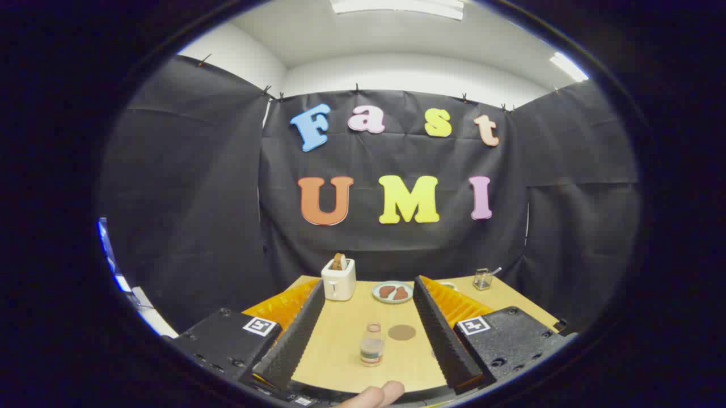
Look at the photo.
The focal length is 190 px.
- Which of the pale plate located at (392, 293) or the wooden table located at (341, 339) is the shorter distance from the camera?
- The wooden table is closer.
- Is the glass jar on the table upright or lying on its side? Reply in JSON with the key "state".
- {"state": "upright"}
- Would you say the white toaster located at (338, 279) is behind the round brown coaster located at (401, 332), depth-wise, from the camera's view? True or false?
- true
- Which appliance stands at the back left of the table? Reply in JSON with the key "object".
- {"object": "toaster"}
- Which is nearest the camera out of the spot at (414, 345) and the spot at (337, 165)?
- Should be the spot at (414, 345).
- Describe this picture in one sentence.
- A fisheye view between two gripper jaws shows a light wooden table with a white toaster, a plate of food and a jar, in front of black curtains with colourful letters reading "Fast UMI".
